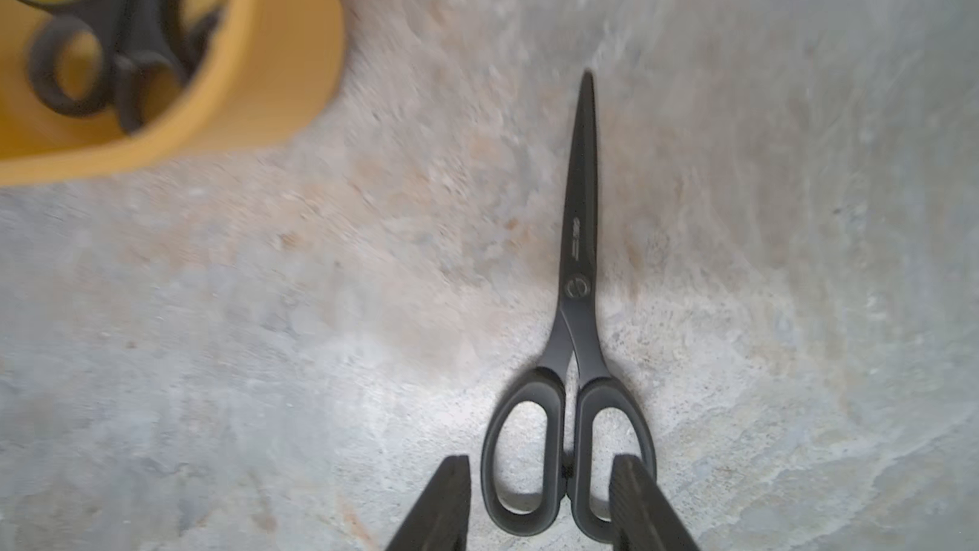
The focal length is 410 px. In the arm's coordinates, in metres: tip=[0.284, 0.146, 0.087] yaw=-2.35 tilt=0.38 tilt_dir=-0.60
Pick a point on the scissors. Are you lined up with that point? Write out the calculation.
Scissors: at (538, 387)
Going straight down, the gripper lands at: (554, 354)
Gap right in the picture: about -0.006 m
Gap up in the picture: about -0.011 m
Picture right, in the arm's axes = (cos(yaw), sin(yaw)) = (cos(-2.35), sin(-2.35)) = (-0.703, -0.711)
Picture up, in the arm's axes = (-sin(yaw), cos(yaw)) = (0.711, -0.703)
Move = gap right * picture right + gap up * picture up = -0.006 * (-0.703, -0.711) + (-0.011) * (0.711, -0.703) = (-0.004, 0.012) m
Target = tip + move = (0.284, 0.146) + (-0.004, 0.012) = (0.280, 0.158) m
Distance to move = sqrt((-0.004)^2 + 0.012^2) = 0.013 m
Lined up (within 0.02 m)? 0.013 < 0.02, so yes
